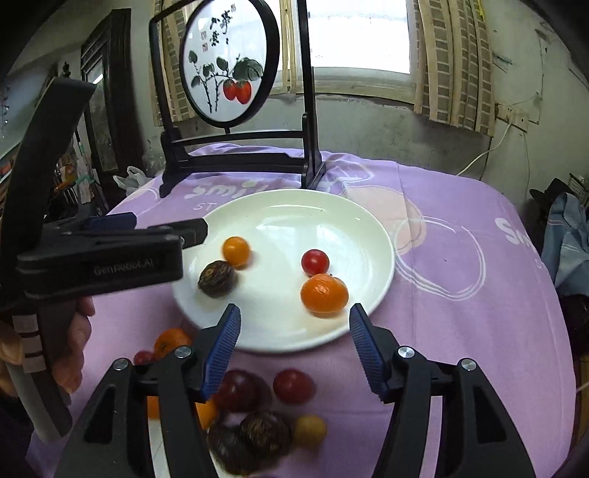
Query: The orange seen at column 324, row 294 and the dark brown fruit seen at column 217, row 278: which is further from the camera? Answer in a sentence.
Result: Of the orange seen at column 324, row 294 and the dark brown fruit seen at column 217, row 278, the camera is farther from the dark brown fruit.
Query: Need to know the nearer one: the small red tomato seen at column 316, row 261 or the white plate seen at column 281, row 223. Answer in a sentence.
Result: Comparing the small red tomato seen at column 316, row 261 with the white plate seen at column 281, row 223, the nearer to the camera is the small red tomato.
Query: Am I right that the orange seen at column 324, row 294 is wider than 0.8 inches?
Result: Yes
